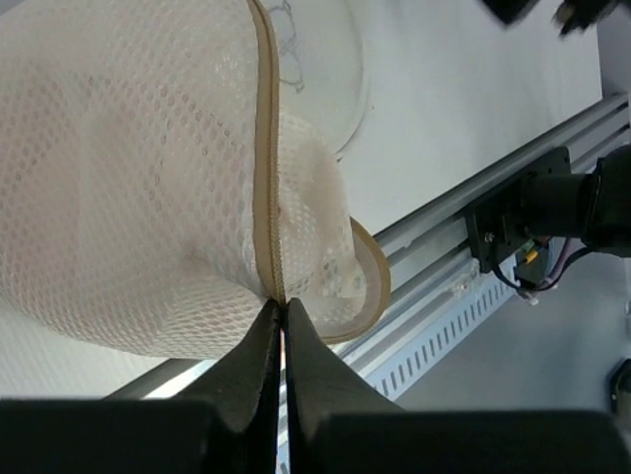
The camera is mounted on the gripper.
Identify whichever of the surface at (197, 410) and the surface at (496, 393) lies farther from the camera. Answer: the surface at (496, 393)
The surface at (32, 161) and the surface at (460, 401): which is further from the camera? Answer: the surface at (460, 401)
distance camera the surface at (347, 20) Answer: 0.374 m
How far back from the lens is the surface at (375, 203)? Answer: 0.408 m
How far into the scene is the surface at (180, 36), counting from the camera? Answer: 0.158 m
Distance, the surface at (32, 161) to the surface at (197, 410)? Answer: 0.173 m
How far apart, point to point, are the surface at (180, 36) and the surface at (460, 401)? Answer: 0.451 m
